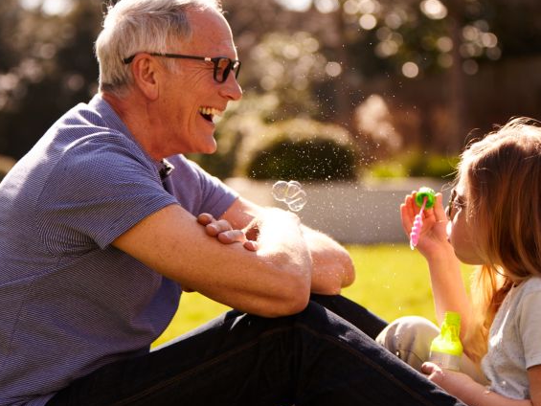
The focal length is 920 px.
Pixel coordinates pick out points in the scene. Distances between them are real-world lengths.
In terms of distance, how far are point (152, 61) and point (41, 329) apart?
2.73 ft

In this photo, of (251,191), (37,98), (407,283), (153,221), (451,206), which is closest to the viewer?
(153,221)

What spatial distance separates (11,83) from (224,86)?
28.3 metres

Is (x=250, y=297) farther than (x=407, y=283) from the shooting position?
No

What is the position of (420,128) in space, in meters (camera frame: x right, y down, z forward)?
(2.56, -1.26, 15.72)

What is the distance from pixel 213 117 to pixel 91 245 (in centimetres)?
74

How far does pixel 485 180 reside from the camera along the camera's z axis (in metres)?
2.30

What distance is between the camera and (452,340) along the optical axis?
2394mm

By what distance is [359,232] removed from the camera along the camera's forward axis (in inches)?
380

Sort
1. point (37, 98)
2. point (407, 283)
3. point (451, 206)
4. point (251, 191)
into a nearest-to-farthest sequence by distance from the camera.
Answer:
1. point (451, 206)
2. point (407, 283)
3. point (251, 191)
4. point (37, 98)

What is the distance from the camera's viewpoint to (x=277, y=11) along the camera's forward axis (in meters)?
20.4

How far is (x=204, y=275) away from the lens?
2167 millimetres

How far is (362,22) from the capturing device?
19.1 m

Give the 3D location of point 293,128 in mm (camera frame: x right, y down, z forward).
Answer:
(265, -856, 10635)

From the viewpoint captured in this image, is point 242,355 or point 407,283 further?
point 407,283

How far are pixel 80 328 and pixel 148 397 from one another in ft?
0.87

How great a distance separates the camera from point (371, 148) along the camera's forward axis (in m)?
9.44

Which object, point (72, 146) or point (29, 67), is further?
point (29, 67)

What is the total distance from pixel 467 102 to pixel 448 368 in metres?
17.4

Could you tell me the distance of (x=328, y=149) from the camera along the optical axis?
1052 centimetres

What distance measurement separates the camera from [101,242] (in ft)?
7.08

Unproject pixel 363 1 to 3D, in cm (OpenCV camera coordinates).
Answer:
(179, -388, 1784)

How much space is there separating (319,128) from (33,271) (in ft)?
29.1
